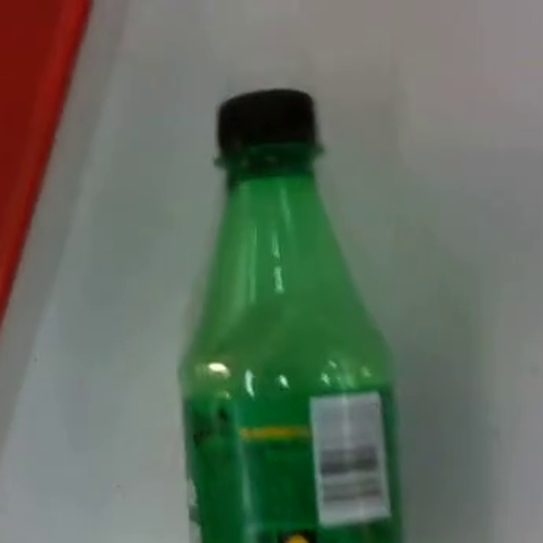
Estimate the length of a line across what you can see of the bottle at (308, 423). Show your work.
Physical size ≈ 5.6 cm
Edges: (187, 432), (394, 418)
Size in pixels = sqrt((394 - 187)^2 + (432 - 418)^2) = 207 px
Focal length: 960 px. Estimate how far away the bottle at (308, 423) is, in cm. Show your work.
Depth = focal length * physical size / size in pixels = 960 * 5.6 / 207 = 26.0 cm
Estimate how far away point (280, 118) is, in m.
0.268
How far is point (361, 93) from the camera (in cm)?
30.6
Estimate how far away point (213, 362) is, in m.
0.264
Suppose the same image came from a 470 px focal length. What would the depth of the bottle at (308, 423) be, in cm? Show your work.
Depth = focal length * physical size / size in pixels = 470 * 5.6 / 207 = 12.7 cm
